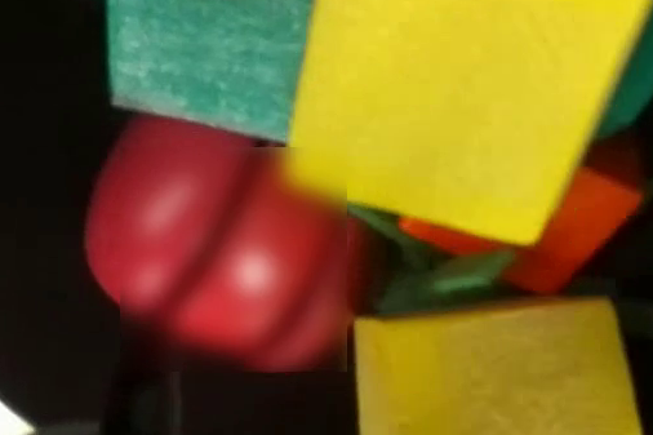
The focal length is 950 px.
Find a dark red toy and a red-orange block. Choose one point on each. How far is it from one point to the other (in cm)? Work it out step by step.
Dark red toy: at (178, 258), depth ≈ 15.4 cm
Red-orange block: at (603, 194), depth ≈ 15.8 cm
Gap across the image ≈ 7.1 cm
Depth gap = 15.8 - 15.4 = 0.4 cm
Distance = √(gap across the image² + depth gap²) = √(7.1² + 0.4²) = 7.1 cm
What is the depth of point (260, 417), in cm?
19.0
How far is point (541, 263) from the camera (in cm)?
17.1
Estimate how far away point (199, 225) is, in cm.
15.3
